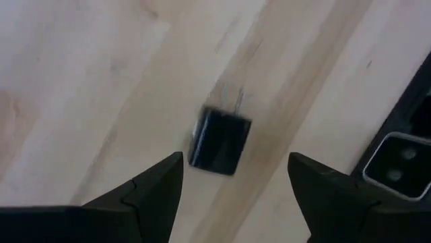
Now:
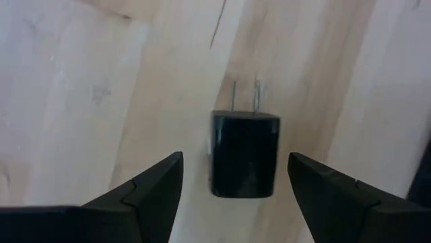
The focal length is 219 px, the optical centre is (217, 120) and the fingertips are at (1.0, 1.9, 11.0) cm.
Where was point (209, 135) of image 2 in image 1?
[197, 121]
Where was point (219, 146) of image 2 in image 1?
[204, 130]
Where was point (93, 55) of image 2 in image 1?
[120, 36]
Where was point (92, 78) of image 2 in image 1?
[114, 54]
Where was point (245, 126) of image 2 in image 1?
[226, 120]
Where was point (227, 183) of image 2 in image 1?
[202, 160]
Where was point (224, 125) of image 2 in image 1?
[211, 116]
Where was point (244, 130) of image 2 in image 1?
[224, 123]
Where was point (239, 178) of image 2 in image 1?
[212, 156]
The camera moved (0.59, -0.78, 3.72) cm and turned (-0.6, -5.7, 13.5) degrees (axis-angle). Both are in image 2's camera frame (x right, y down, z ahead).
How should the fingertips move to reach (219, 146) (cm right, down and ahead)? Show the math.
Same point in image 1: (204, 130)
Lens distortion: small
Without the rotation = (204, 130) rotated by (0.6, 5.7, -13.5) degrees = (228, 128)
Disparity in y = 128 - 146 = -18 px
Pixels from centre = 128 - 120 = 8 px
Depth = (focal length · move down - pixels from centre · move ahead) / disparity = (219 · (-0.78) - 8 · 3.72) / (-18) = (-170.82 - 29.76) / (-18) = -200.58 / (-18) = 11.1 cm
Right of the camera = (x - centre x) · depth / focal length = (219 - 217) · 11.1 / 219 = 0.1 cm
Down from the camera = (y - centre y) · depth / focal length = (146 - 120) · 11.1 / 219 = 1.3 cm
From the fingertips = (right, down, depth) - fingertips = (0.1, 1.3, 11.1) - (1.0, 1.9, 11.0) = (-0.9, -0.6, 0.1) cm
Between the fingers? yes
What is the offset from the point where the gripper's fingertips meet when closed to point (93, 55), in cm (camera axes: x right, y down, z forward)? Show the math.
Same point in image 1: (120, 36)
Lens distortion: small
Without the rotation = (120, 36) rotated by (0.6, 5.7, -13.5) degrees = (128, 58)
Disparity in x = 128 - 93 = 35 px
Pixels from centre = 128 - 217 = -89 px
Depth = (focal length · move right - pixels from centre · move ahead) / disparity = (219 · 0.59 - (-89) · 3.72) / 35 = (129.21 - (-331.08)) / 35 = 460.29 / 35 = 13.2 cm
Right of the camera = (x - centre x) · depth / focal length = (93 - 217) · 13.2 / 219 = -7.5 cm
Down from the camera = (y - centre y) · depth / focal length = (55 - 120) · 13.2 / 219 = -3.9 cm
From the fingertips = (right, down, depth) - fingertips = (-7.5, -3.9, 13.2) - (1.0, 1.9, 11.0) = (-8.5, -5.8, 2.2) cm
Between the fingers? no
